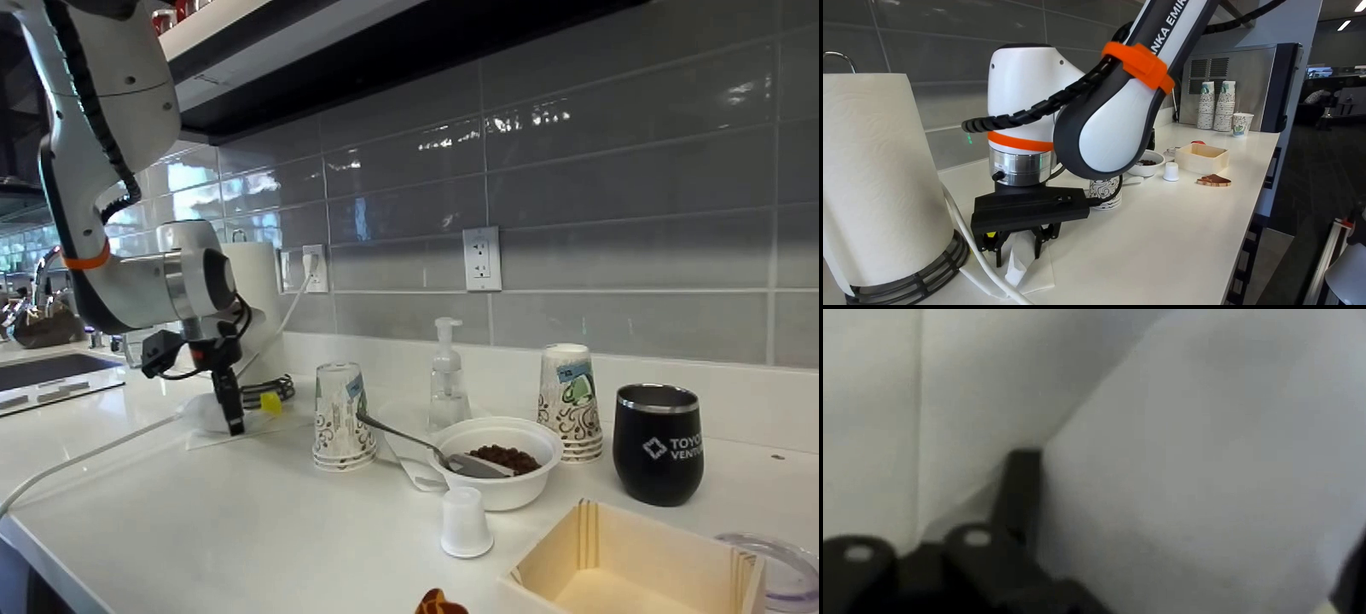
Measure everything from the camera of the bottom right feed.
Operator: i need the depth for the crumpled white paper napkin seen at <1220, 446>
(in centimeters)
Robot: about 13.8 centimeters
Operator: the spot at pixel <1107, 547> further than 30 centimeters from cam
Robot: no
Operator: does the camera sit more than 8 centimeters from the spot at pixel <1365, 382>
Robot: yes
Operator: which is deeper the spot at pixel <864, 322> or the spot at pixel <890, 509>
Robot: the spot at pixel <890, 509>
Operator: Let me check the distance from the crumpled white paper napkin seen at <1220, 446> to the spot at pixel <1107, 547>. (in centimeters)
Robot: about 3.0 centimeters
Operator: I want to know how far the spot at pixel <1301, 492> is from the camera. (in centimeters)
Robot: about 13.6 centimeters
